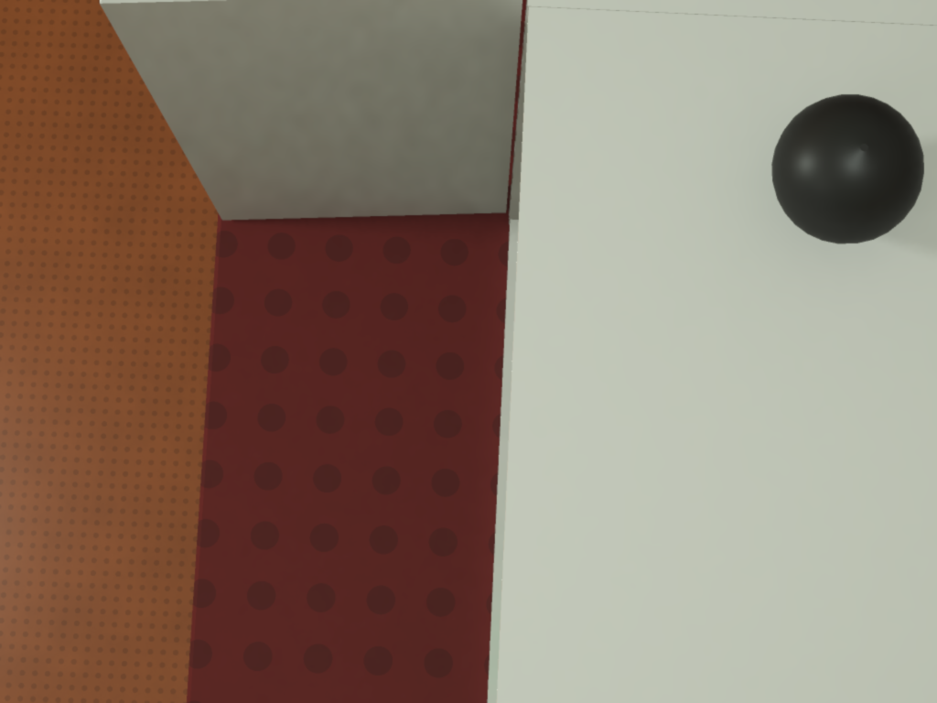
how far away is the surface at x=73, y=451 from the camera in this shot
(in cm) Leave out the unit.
154
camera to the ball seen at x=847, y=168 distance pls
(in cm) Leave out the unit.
47
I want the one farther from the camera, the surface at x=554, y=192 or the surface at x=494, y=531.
surface at x=494, y=531
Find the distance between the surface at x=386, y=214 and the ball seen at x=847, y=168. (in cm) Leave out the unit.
34
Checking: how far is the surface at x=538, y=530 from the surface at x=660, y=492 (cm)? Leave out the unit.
4
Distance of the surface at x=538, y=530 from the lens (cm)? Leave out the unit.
49
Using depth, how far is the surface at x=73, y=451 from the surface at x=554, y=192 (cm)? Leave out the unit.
110
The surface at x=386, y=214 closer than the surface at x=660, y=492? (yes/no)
No.
